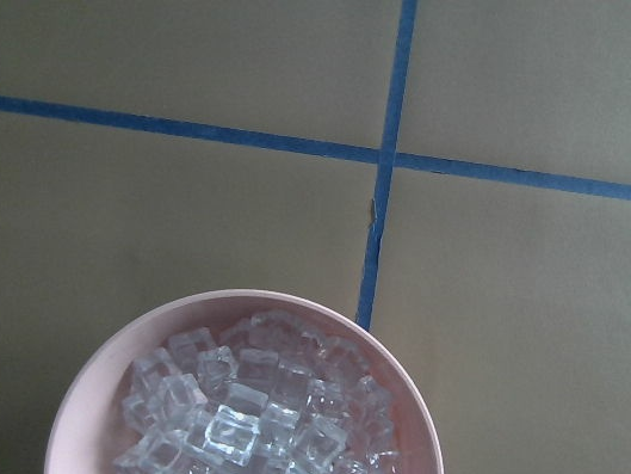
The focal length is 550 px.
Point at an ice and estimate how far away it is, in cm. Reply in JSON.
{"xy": [185, 345], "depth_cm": 32.5}
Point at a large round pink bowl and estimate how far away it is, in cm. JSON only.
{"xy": [90, 435], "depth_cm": 30.7}
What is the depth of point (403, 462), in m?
0.33
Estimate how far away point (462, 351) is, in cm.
37.5
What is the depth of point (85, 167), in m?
0.37
